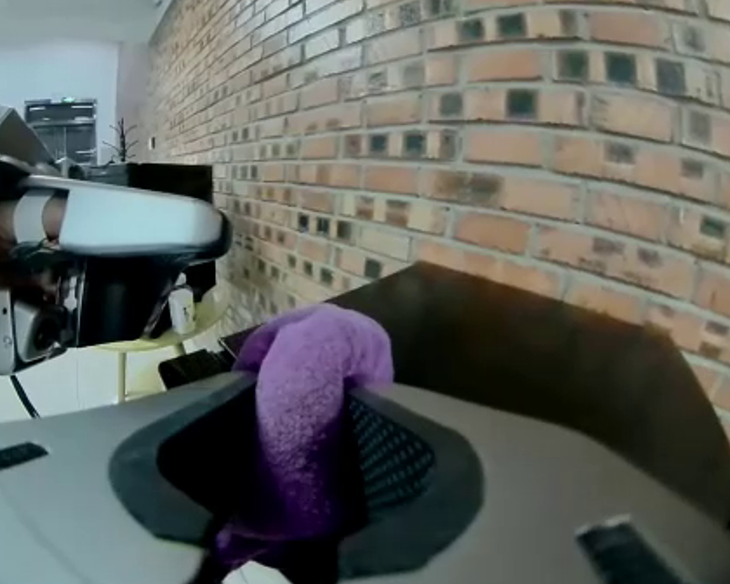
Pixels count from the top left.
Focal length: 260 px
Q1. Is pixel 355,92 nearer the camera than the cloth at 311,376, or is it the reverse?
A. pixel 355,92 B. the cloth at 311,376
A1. B

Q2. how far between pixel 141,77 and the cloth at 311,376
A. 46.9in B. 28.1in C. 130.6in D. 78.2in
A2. C

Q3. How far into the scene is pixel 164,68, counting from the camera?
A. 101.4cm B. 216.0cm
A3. A

